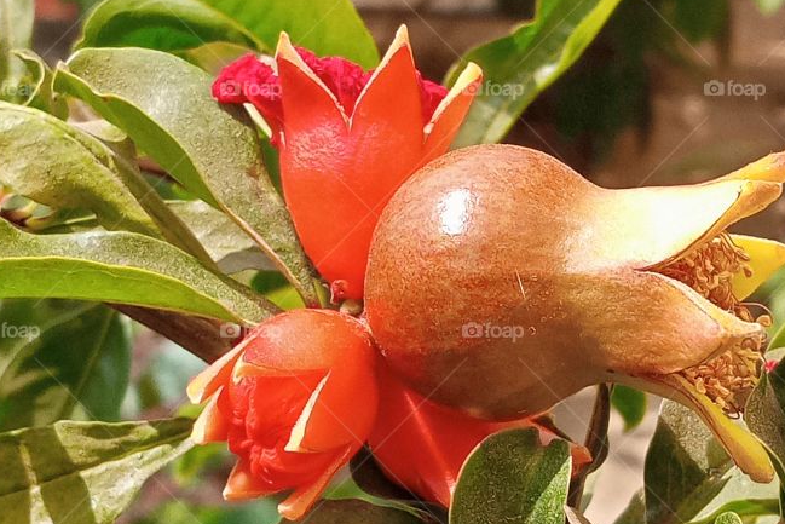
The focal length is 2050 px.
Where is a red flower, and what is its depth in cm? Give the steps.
Pixel: (346, 142)
Endpoints: (336, 297), (352, 64)
Apparent span = √((352 - 336)² + (297 - 64)²) = 234 px
True span ≈ 3.4 cm
Distance = focal length · true span / apparent span = 2050 · 3.4 / 234 = 29.8 cm
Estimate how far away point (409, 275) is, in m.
0.276
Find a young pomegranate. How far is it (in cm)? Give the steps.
Pixel: (575, 286)
Endpoints: (368, 272), (767, 320)
Apparent span = √((767 - 368)² + (320 - 272)²) = 402 px
True span ≈ 5.4 cm
Distance = focal length · true span / apparent span = 2050 · 5.4 / 402 = 27.5 cm
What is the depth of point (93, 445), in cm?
31.2
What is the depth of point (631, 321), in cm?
27.3
